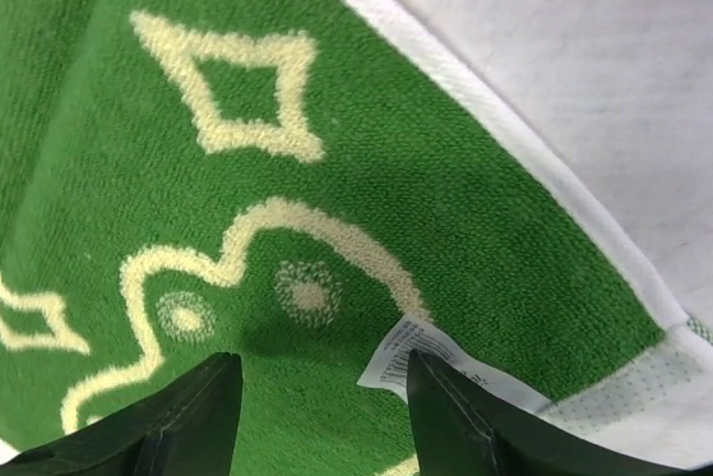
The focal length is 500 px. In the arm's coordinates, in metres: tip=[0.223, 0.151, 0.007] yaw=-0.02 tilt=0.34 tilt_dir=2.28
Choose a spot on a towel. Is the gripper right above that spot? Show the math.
Towel: at (170, 178)
Where the gripper would land: (320, 344)
Error right in the image ≈ -0.042 m
Error up in the image ≈ 0.049 m
Image right, in the arm's axes = (cos(yaw), sin(yaw)) = (cos(-0.02), sin(-0.02)) = (1.000, -0.020)
Image up, in the arm's axes = (-sin(yaw), cos(yaw)) = (0.020, 1.000)
Move = error right × image right + error up × image up = -0.042 × (1.000, -0.020) + 0.049 × (0.020, 1.000) = (-0.041, 0.050) m
Target = tip + move = (0.223, 0.151) + (-0.041, 0.050) = (0.182, 0.201) m
Length of the move = √((-0.041)² + 0.050²) = 0.065 m
Lined up (within 0.02 m)? 0.065 ≥ 0.02, so no
